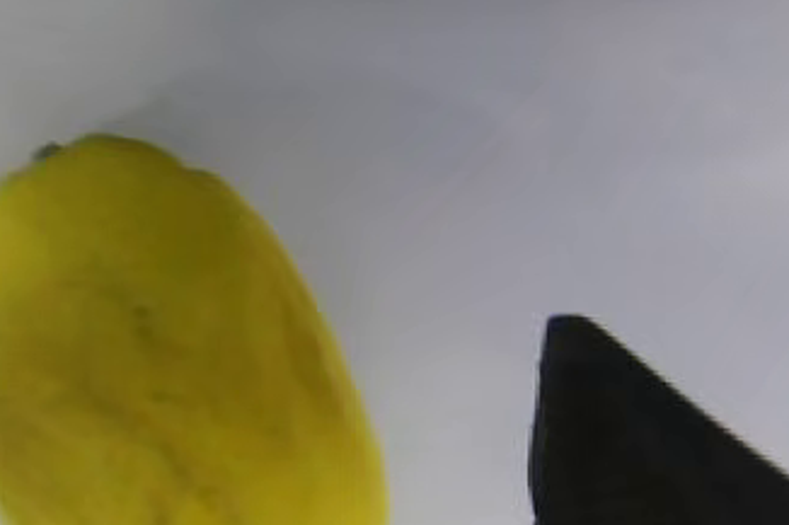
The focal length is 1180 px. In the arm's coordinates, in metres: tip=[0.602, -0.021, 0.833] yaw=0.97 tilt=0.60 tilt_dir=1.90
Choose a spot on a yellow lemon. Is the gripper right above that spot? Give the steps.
Yellow lemon: at (168, 436)
Spot straight below the gripper: (209, 392)
Error right in the image ~ -0.005 m
Error up in the image ~ -0.006 m
Image right, in the arm's axes = (cos(yaw), sin(yaw)) = (cos(0.97), sin(0.97)) = (0.565, 0.825)
Image up, in the arm's axes = (-sin(yaw), cos(yaw)) = (-0.825, 0.565)
Move = error right * image right + error up * image up = -0.005 * (0.565, 0.825) + (-0.006) * (-0.825, 0.565) = (0.002, -0.008) m
Goal = tip + move = (0.602, -0.021) + (0.002, -0.008) = (0.604, -0.029) m
Distance to move = sqrt(0.002**2 + (-0.008)**2) = 0.008 m
Lined up (within 0.02 m)? 0.008 < 0.02, so yes
